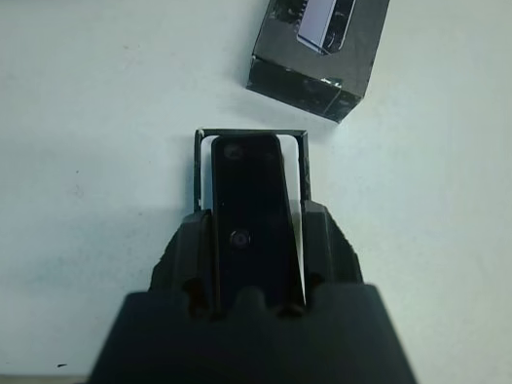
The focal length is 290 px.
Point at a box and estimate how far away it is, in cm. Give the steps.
Position in the image: (312, 57)
Edges: (264, 20), (376, 50)
Size in the image = √((376 - 264)² + (50 - 20)²) = 116 px
Physical size ≈ 5.6 cm
Depth = focal length · physical size / size in the image = 290 · 5.6 / 116 = 14.0 cm
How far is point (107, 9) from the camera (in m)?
0.147
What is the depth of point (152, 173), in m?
0.143
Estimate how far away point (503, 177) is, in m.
0.169
